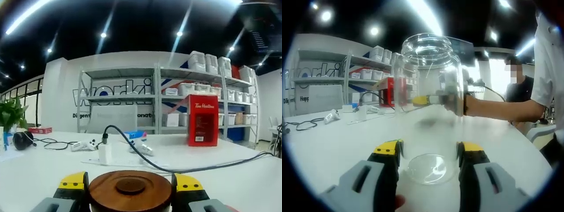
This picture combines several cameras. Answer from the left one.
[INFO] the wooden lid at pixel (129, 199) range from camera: 61 millimetres
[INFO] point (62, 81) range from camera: 2521 millimetres
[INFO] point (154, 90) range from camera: 2440 millimetres
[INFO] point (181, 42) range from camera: 2517 millimetres
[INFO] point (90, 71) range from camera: 2065 millimetres
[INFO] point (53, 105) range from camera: 2361 millimetres
